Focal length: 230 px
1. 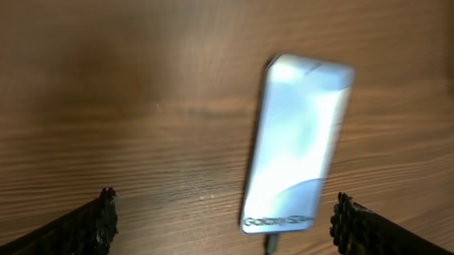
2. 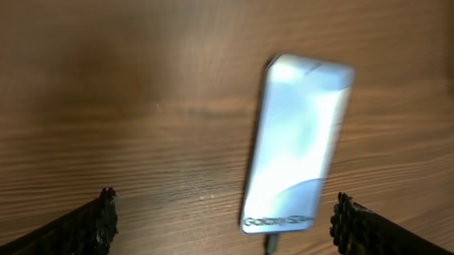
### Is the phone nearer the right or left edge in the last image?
right

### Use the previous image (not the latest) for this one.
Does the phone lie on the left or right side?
right

